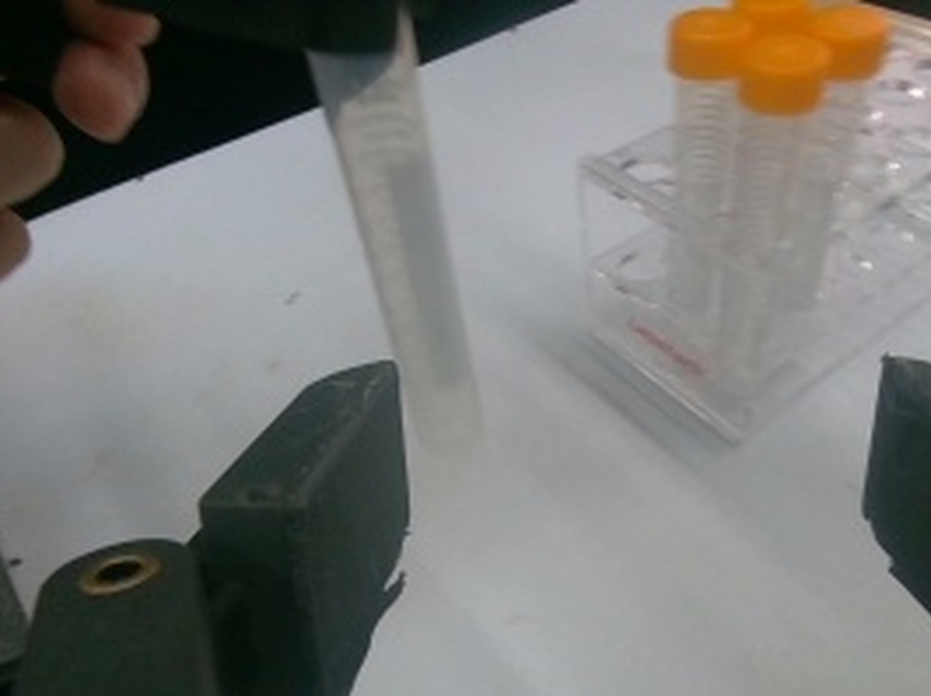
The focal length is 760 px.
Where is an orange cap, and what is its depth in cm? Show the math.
Position in the image: (855, 57)
Opposite edges: (824, 41), (887, 41)
Span in the image = 887 − 824 = 63 px
Physical span ≈ 1.5 cm
Distance from the camera = focal length × physical span ÷ span in the image = 760 × 1.5 ÷ 63 = 18.1 cm
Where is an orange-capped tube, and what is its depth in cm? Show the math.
Position in the image: (701, 50)
Opposite edges: (670, 43), (747, 43)
Span in the image = 747 − 670 = 77 px
Physical span ≈ 1.9 cm
Distance from the camera = focal length × physical span ÷ span in the image = 760 × 1.9 ÷ 77 = 18.8 cm
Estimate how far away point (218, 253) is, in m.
0.347
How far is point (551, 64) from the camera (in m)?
0.458
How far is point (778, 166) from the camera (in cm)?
19.2
